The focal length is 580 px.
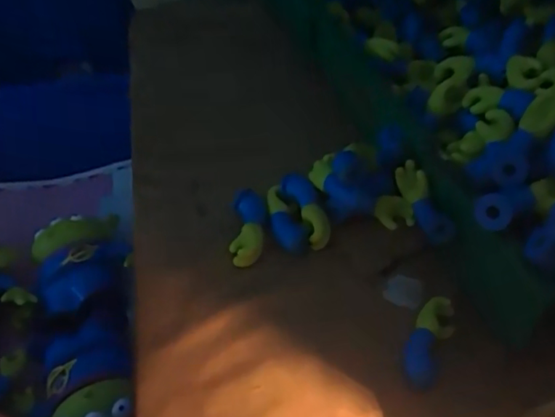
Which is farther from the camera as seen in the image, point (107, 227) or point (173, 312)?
point (107, 227)

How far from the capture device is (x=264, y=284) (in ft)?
1.439

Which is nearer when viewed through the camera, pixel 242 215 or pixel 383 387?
pixel 383 387

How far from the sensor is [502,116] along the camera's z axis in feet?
1.315

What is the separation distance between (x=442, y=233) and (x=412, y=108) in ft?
0.340

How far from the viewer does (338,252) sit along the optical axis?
451 millimetres

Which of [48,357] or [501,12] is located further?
[48,357]

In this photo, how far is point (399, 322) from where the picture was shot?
40.5 cm

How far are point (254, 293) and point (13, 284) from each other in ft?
1.165

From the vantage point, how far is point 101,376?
562 millimetres

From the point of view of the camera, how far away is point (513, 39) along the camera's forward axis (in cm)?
45.6

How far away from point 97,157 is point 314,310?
51.2 cm

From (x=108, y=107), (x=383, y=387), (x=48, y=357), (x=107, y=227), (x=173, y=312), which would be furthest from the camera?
(x=108, y=107)

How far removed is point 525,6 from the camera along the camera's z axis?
1.585ft

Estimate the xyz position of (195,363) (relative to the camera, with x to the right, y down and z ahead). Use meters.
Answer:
(-0.055, 0.105, 0.397)

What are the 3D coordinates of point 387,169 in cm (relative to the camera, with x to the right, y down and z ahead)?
(8.6, -3.1, 45.2)

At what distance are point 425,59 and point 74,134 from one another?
527 millimetres

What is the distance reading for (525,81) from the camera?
42.4 centimetres

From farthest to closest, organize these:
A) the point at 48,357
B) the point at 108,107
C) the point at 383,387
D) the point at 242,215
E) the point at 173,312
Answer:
the point at 108,107 > the point at 48,357 > the point at 242,215 > the point at 173,312 > the point at 383,387

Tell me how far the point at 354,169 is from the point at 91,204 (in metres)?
0.510

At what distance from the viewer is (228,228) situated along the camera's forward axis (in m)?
0.486

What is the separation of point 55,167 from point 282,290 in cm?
53.7

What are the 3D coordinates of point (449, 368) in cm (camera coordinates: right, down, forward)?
(11.5, 10.7, 38.4)
